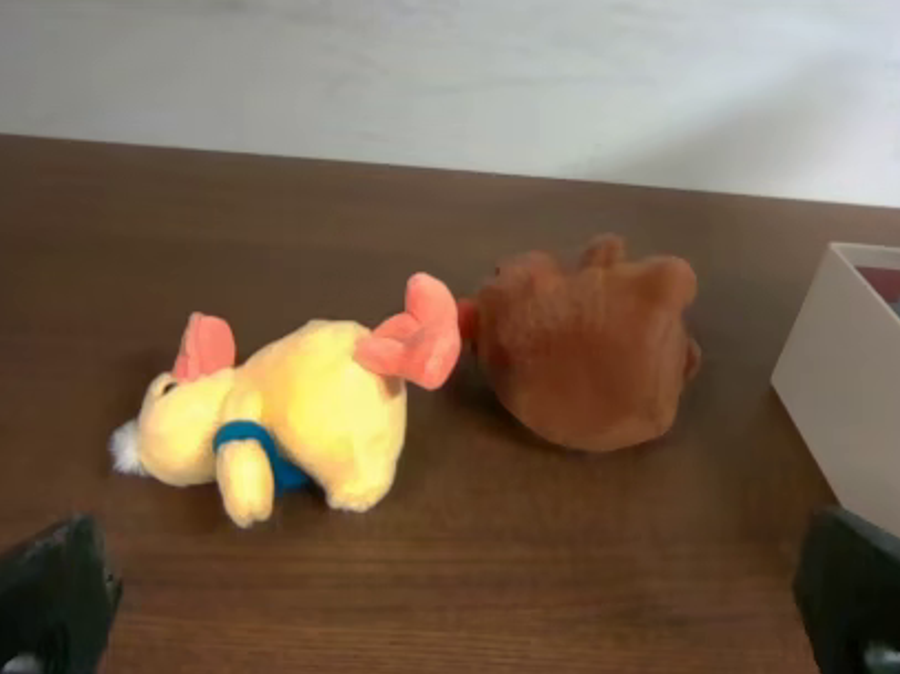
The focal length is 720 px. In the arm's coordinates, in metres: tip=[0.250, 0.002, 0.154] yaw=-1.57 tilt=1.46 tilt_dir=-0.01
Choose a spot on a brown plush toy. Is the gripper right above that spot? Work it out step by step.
Brown plush toy: pixel (580, 341)
Spot straight below the gripper: below the image
Offset right in the image ~ 0.063 m
Offset up in the image ~ 0.202 m
Image right, in the arm's axes = (cos(yaw), sin(yaw)) = (cos(-1.57), sin(-1.57)) = (0.001, -1.000)
Image up, in the arm's axes = (-sin(yaw), cos(yaw)) = (1.000, 0.001)
Move = offset right * image right + offset up * image up = 0.063 * (0.001, -1.000) + 0.202 * (1.000, 0.001) = (0.202, -0.063) m
New position = tip + move = (0.250, 0.002) + (0.202, -0.063) = (0.452, -0.061) m
Distance to move = sqrt(0.202**2 + (-0.063)**2) = 0.212 m
Lined up (within 0.02 m)? 0.212 >= 0.02, so no
